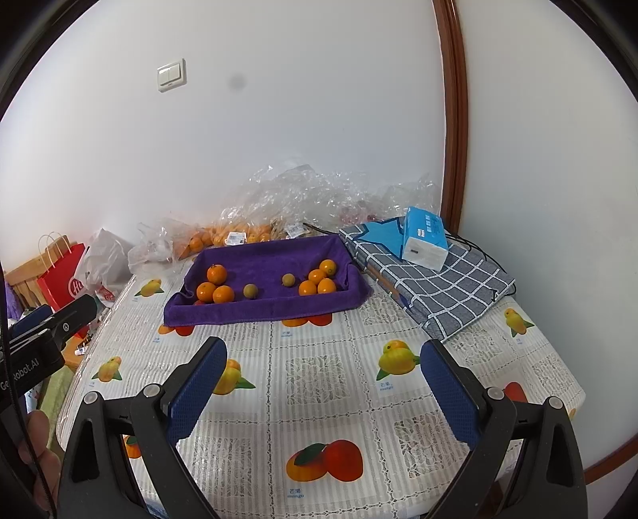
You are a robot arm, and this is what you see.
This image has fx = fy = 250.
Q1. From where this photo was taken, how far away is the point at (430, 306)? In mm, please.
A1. 351 millimetres

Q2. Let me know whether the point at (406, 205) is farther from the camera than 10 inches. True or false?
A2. true

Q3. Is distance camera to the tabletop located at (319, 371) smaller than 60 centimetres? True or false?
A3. true

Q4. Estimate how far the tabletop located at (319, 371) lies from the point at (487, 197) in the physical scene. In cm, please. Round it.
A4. 63 centimetres

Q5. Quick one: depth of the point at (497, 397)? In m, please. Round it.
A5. 0.06 metres

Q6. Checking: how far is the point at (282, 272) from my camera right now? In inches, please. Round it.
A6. 20 inches

